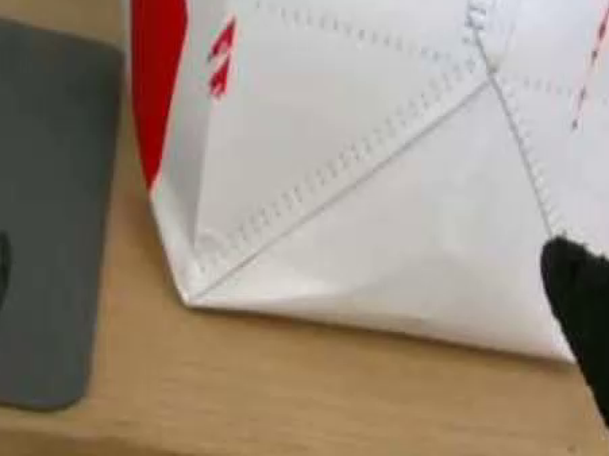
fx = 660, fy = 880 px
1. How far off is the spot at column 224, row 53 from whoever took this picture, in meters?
0.240 m.
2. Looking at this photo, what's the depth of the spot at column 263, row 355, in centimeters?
That's 24.7 cm.
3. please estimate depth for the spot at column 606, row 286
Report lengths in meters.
The depth is 0.115 m.
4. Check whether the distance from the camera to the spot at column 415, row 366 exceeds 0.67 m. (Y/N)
N.
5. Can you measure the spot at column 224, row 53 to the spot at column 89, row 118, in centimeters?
About 18.6 cm.
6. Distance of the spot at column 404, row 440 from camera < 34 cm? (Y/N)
Y.
